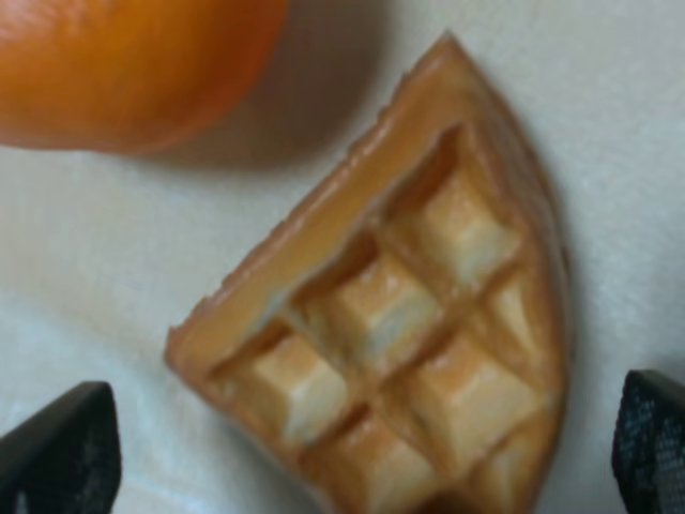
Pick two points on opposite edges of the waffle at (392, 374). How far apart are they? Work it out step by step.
Real size ~ 7.4 cm
Edge pixels: (296, 478), (551, 202)
Apparent size = sqrt((551 - 296)**2 + (478 - 202)**2) = 376 px
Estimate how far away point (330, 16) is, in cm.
13.1
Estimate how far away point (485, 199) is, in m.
0.107
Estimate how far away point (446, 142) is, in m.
0.106
